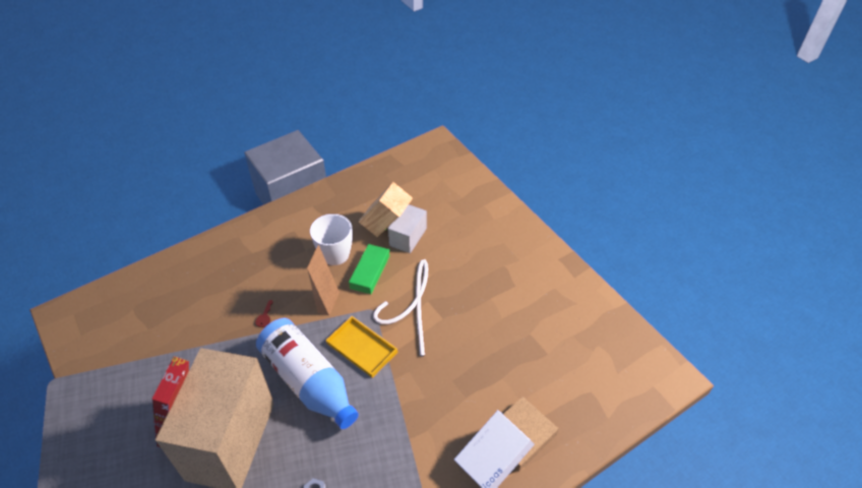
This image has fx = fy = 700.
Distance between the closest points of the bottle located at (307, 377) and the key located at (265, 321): 4 centimetres
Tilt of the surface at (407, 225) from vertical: 90 deg
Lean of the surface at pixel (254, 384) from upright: 0 deg
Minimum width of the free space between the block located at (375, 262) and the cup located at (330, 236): 2 centimetres
